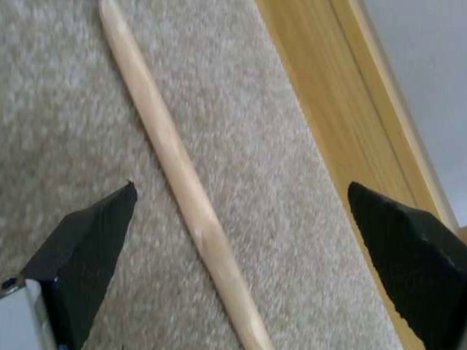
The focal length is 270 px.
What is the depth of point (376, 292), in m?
0.354
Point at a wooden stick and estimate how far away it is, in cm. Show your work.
Position in the image: (204, 225)
Edges: (172, 189), (197, 177)
Apparent size = sqrt((197 - 172)**2 + (189 - 177)**2) = 28 px
Real size ~ 1.6 cm
Distance = focal length * real size / apparent size = 270 * 1.6 / 28 = 15.4 cm
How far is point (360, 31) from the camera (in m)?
0.306
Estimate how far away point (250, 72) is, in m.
0.290
